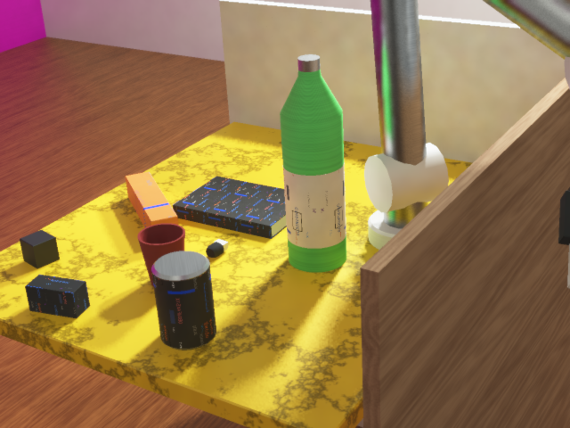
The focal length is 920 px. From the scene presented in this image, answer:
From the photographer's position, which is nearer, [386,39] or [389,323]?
[389,323]

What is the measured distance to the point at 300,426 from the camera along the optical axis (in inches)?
40.85

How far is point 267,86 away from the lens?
6.127ft

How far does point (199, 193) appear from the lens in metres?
1.57

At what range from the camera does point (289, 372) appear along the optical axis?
1.13 meters

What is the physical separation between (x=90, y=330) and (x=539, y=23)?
2.308 feet

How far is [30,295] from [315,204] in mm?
418

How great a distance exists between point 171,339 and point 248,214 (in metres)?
0.36

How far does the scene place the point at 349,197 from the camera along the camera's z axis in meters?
1.58

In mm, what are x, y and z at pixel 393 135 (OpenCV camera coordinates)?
(157, -113, 1333)

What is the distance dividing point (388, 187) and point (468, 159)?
400 mm

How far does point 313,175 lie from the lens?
4.210ft

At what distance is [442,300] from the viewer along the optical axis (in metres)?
1.04

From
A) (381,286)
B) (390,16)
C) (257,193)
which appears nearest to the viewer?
(381,286)

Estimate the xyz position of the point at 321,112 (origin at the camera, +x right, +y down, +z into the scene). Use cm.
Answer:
(5.0, -13.8, 125.2)

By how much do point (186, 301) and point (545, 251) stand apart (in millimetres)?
567

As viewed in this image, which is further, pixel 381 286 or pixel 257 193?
pixel 257 193

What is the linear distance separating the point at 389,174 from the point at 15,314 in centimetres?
56.6

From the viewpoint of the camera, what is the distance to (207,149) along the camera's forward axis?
71.54 inches

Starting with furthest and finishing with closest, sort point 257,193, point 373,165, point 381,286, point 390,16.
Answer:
point 257,193 → point 373,165 → point 390,16 → point 381,286

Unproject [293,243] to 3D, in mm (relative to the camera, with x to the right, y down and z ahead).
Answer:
(12, 44, 1349)

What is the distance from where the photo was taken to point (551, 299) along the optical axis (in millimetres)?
1474
